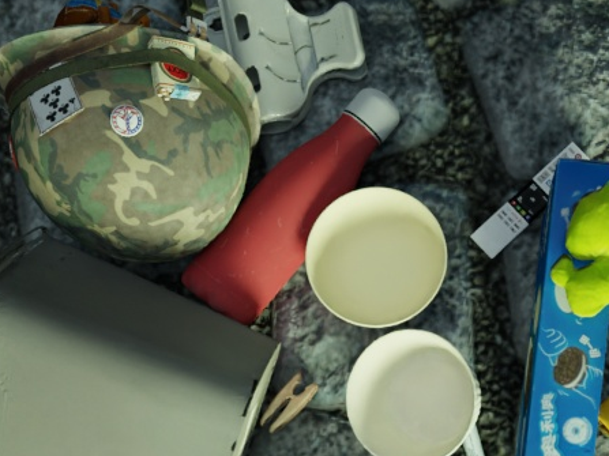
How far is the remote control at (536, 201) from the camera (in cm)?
110.7
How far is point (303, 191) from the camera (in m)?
1.046
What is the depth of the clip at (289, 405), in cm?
109.6
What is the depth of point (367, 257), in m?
1.039
